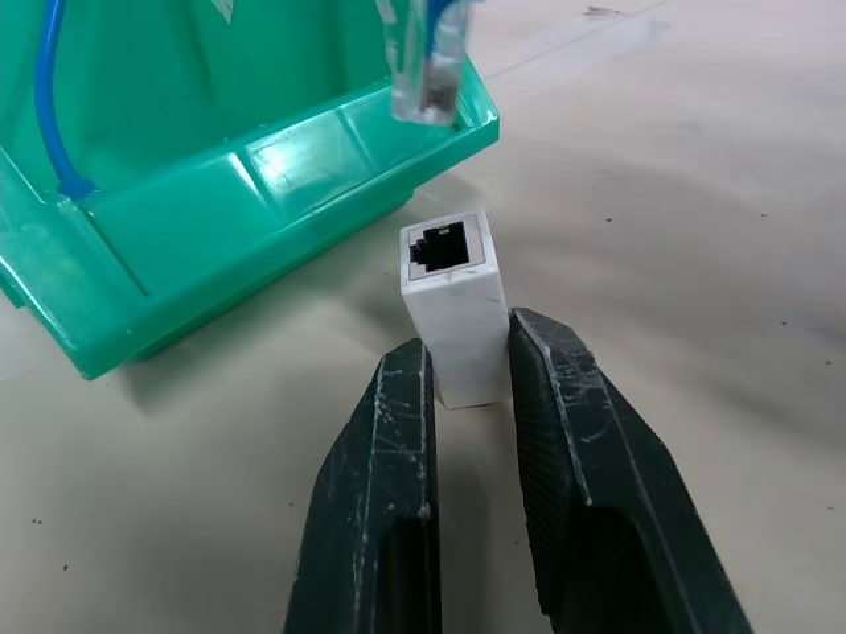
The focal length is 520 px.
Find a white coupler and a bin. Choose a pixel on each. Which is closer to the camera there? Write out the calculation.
White coupler: pixel (452, 301), depth ≈ 9.0 cm
Bin: pixel (266, 198), depth ≈ 11.6 cm
Depths: 9.0 < 11.6
Answer: white coupler
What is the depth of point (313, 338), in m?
0.127
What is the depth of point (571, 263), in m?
0.143
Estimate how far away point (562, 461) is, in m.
0.062
